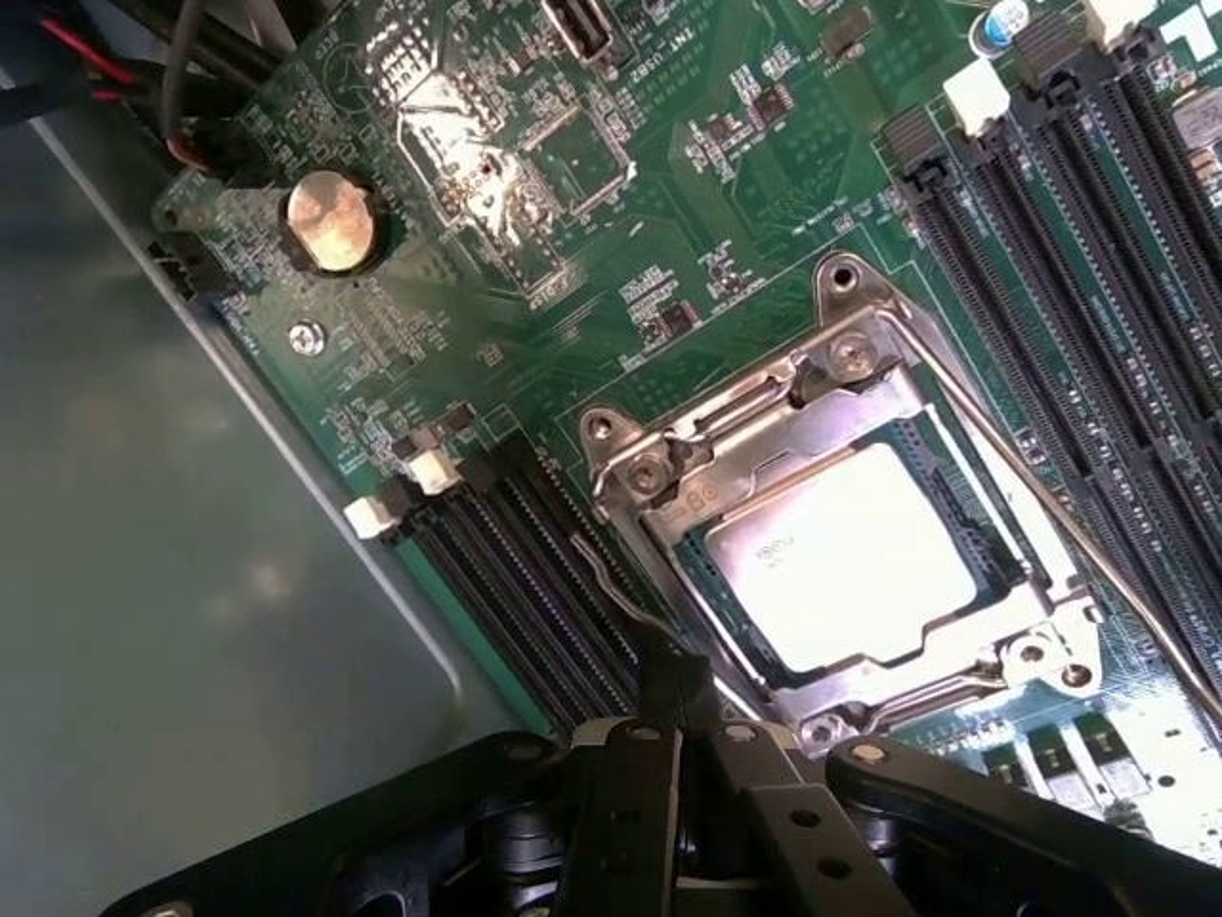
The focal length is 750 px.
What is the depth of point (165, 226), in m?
0.167
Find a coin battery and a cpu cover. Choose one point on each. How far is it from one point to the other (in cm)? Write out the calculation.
Coin battery: at (329, 218), depth ≈ 15.2 cm
Cpu cover: at (764, 430), depth ≈ 14.4 cm
Offset across the image ≈ 9.7 cm
Depth offset = 15.2 − 14.4 = 0.8 cm
Straight-line distance = √(offset across the image² + depth offset²) = √(9.7² + 0.8²) = 9.7 cm
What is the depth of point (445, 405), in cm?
16.6
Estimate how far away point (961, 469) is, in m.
0.140
